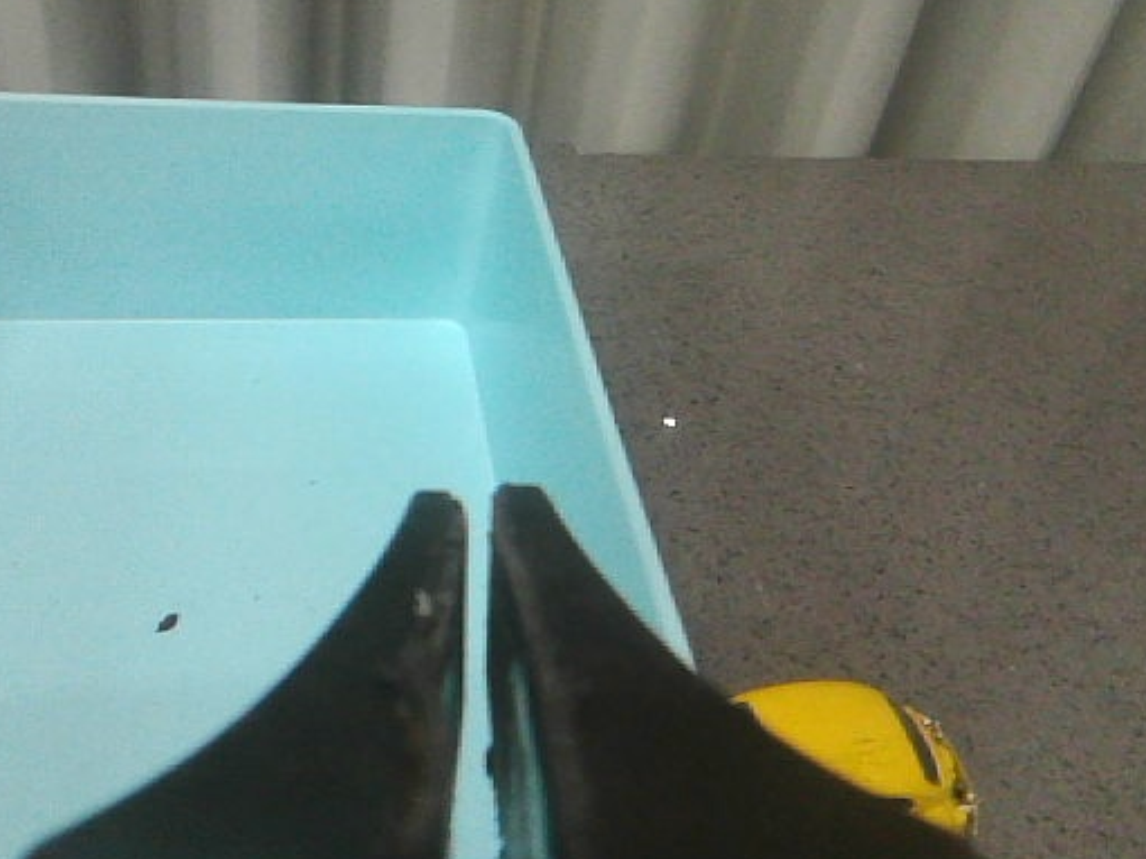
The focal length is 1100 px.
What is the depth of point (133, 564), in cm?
36.6
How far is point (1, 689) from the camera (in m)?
0.326
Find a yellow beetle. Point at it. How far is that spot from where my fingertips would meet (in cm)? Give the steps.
Where the fingertips would meet: pixel (473, 621), depth ≈ 11.6 cm
Yellow beetle: pixel (851, 727), depth ≈ 31.4 cm
Forward = object depth − fingertip depth = 31.4 − 11.6 = 19.8 cm
Right of the fingertips ≈ 10.6 cm
Down from the fingertips ≈ 8.5 cm
Total distance = √(forward² + right² + down²) = √(19.8² + 10.6² + 8.5²) = 24.0 cm
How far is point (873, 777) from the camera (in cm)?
30.5
